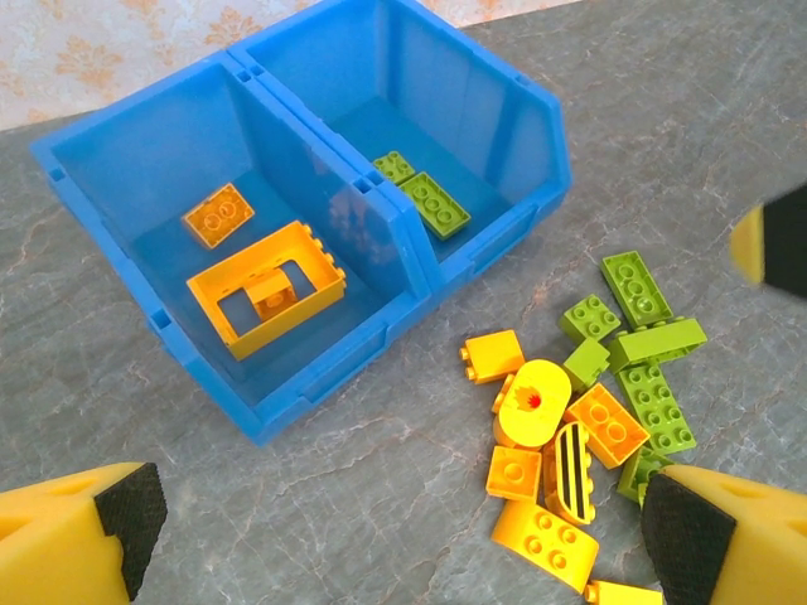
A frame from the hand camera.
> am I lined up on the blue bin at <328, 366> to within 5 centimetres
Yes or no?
No
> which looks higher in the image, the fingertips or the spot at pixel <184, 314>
In the image, the spot at pixel <184, 314> appears higher than the fingertips.
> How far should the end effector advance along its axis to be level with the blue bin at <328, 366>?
Around 0.199 metres to go.
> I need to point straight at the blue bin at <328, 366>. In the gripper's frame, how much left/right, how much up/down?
The gripper should go 0.048 metres to the left and 0.103 metres down.
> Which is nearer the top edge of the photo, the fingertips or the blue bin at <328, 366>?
The blue bin at <328, 366> is closer to the top edge than the fingertips.
